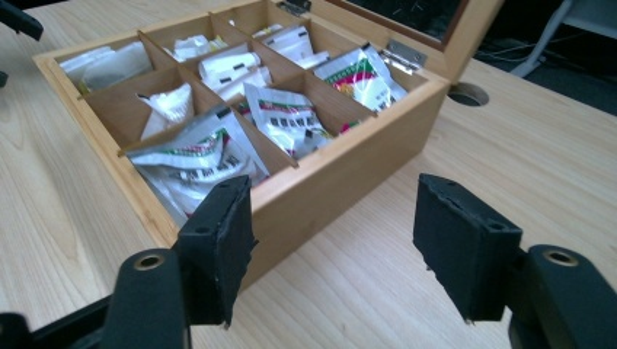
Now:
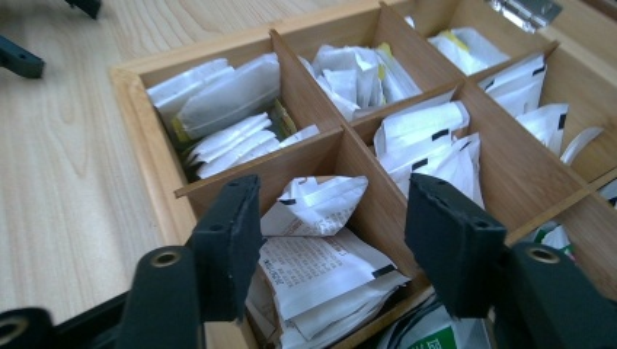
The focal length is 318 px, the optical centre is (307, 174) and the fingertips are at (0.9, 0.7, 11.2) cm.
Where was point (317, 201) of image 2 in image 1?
[167, 105]
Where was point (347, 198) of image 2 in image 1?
[182, 98]
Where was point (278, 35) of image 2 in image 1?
[143, 33]
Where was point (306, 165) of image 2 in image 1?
[160, 89]
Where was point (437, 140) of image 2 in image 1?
[237, 70]
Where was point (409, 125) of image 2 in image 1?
[219, 64]
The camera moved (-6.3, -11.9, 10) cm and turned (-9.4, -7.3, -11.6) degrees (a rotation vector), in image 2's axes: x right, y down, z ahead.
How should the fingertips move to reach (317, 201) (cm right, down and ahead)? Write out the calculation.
In image 1: (167, 105)
Lens distortion: small
Corrected for the turn = (167, 105) rotated by (9.4, 7.3, 11.6) degrees = (228, 29)
Shift in y = 29 − 201 = -172 px
Pixels from centre = 29 − 174 = -145 px
Depth = (focal length × move down − pixels from centre × move ahead) / shift = (318 × (-11.9) − (-145) × 10) / (-172) = (-3784.2 − (-1450)) / (-172) = -2334.2 / (-172) = 13.6 cm
Right of the camera = (x − centre x) × depth / focal length = (317 − 307) × 13.6 / 318 = 0.4 cm
Down from the camera = (y − centre y) × depth / focal length = (201 − 174) × 13.6 / 318 = 1.2 cm
From the fingertips = (right, down, depth) − fingertips = (0.4, 1.2, 13.6) − (0.9, 0.7, 11.2) = (-0.5, 0.5, 2.4) cm
Would the fingertips close on that exact spot? no
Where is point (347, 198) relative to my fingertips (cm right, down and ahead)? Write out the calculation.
In image 1: (182, 98)
Lens distortion: small
Corrected for the turn = (182, 98) rotated by (9.4, 7.3, 11.6) degrees = (244, 24)
Shift in y = 24 − 198 = -174 px
Pixels from centre = 24 − 174 = -150 px
Depth = (focal length × move down − pixels from centre × move ahead) / shift = (318 × (-11.9) − (-150) × 10) / (-174) = (-3784.2 − (-1500)) / (-174) = -2284.2 / (-174) = 13.1 cm
Right of the camera = (x − centre x) × depth / focal length = (347 − 307) × 13.1 / 318 = 1.6 cm
Down from the camera = (y − centre y) × depth / focal length = (198 − 174) × 13.1 / 318 = 1.0 cm
From the fingertips = (right, down, depth) − fingertips = (1.6, 1.0, 13.1) − (0.9, 0.7, 11.2) = (0.7, 0.3, 1.9) cm
Would the fingertips close on that exact spot? no
